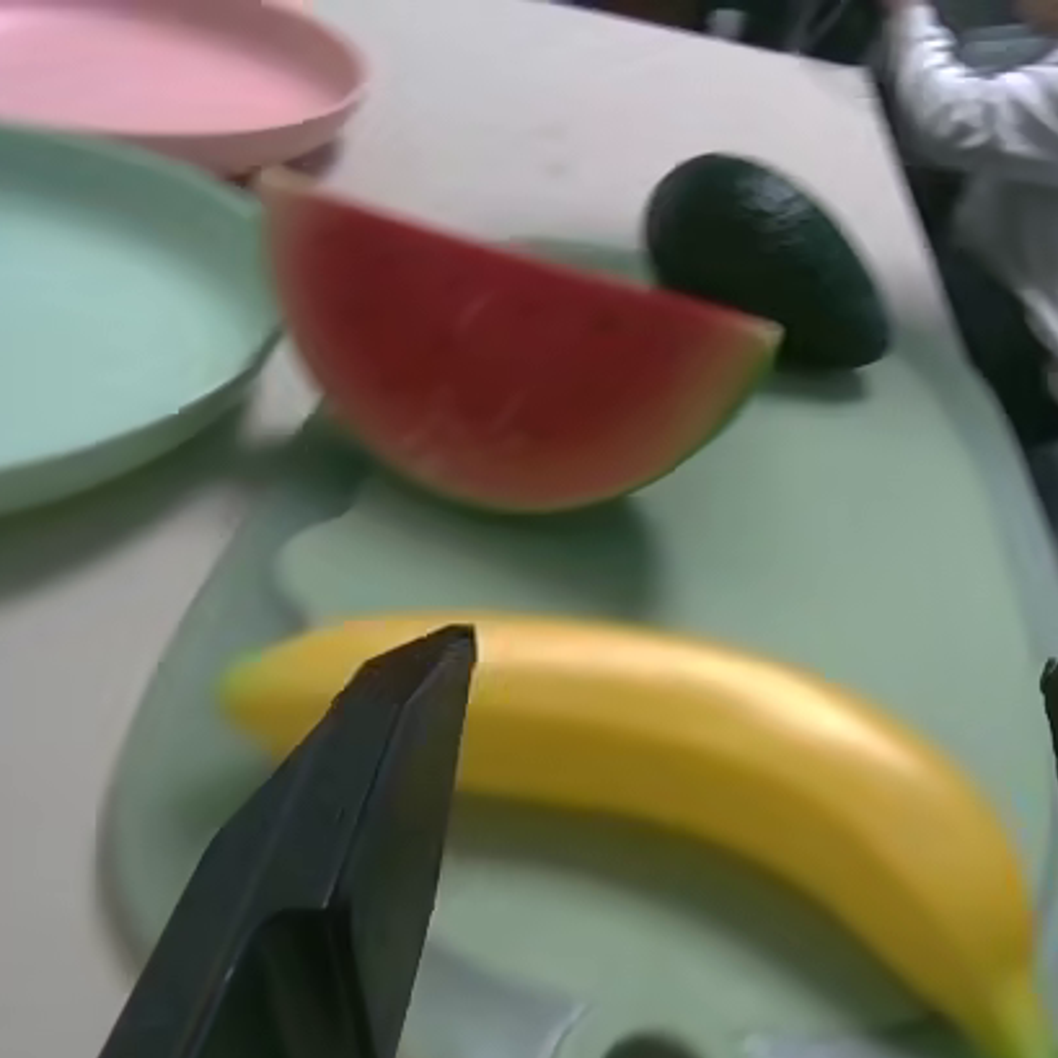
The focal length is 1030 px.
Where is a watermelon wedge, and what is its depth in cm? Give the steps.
Position in the image: (523, 386)
Edge pixels: (283, 309), (708, 440)
Apparent size = sqrt((708 - 283)^2 + (440 - 309)^2) = 445 px
Real size ≈ 10.0 cm
Distance = focal length * real size / apparent size = 1030 * 10.0 / 445 = 23.1 cm
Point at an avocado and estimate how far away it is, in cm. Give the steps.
Position in the image: (741, 239)
Edge pixels: (655, 189), (889, 333)
Apparent size = sqrt((889 - 655)^2 + (333 - 189)^2) = 275 px
Real size ≈ 9.3 cm
Distance = focal length * real size / apparent size = 1030 * 9.3 / 275 = 34.8 cm
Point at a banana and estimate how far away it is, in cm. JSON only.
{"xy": [723, 748], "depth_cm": 17.6}
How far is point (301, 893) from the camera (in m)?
0.079
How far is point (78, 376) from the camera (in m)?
0.278
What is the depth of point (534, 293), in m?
0.218
